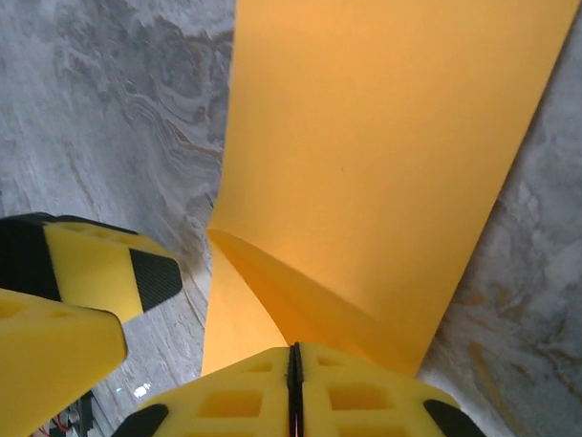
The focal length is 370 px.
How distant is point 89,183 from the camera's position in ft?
0.84

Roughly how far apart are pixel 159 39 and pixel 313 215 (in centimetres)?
11.2

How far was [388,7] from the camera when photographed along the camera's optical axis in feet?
0.29

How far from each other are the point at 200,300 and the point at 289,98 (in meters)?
0.10

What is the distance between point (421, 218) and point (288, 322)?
0.204ft

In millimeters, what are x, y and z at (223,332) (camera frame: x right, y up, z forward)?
(-30, -50, 162)

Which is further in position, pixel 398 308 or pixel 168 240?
pixel 168 240

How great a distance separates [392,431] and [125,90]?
197mm

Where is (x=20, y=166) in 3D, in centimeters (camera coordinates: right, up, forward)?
(-30.3, 5.8, 41.4)

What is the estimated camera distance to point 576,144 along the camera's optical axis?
67 millimetres

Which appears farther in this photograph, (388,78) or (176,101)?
(176,101)

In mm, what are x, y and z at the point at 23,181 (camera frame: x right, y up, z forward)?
(-303, 42, 418)

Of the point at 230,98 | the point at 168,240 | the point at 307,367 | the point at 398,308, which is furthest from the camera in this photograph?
the point at 168,240

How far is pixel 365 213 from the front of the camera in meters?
0.10

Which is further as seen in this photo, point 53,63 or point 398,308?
point 53,63

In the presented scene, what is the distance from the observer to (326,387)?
6.9 centimetres

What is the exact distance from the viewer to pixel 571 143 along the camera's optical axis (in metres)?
0.07

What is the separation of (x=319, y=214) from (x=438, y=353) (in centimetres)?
4.9

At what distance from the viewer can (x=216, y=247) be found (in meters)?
0.15

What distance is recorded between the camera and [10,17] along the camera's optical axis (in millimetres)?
339

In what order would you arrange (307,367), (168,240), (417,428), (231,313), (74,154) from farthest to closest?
(74,154) → (168,240) → (231,313) → (307,367) → (417,428)

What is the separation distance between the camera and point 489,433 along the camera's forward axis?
0.09m

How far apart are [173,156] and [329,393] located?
0.13 meters
